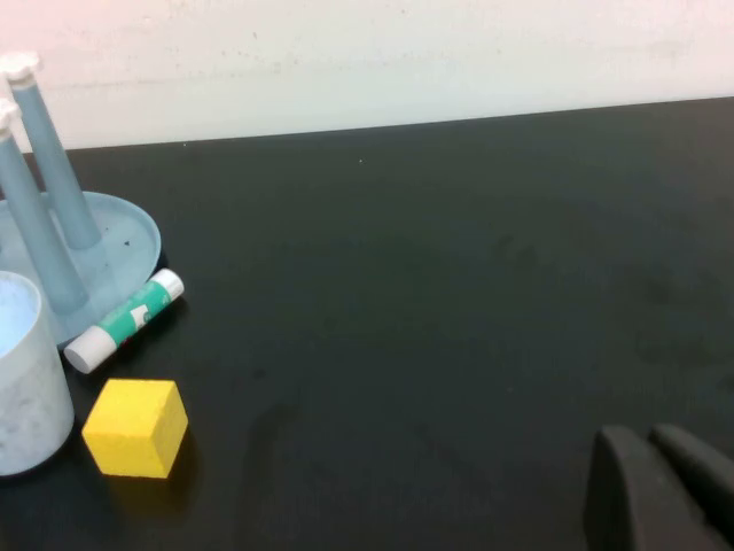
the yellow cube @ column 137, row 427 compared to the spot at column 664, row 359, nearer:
the yellow cube @ column 137, row 427
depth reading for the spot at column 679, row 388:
0.323 m
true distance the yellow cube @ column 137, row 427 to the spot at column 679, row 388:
0.242 m
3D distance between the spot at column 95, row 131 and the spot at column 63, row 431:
0.271 m
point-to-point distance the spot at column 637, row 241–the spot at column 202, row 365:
0.254 m
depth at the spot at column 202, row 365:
0.344 m
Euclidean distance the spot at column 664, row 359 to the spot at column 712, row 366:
0.021 m
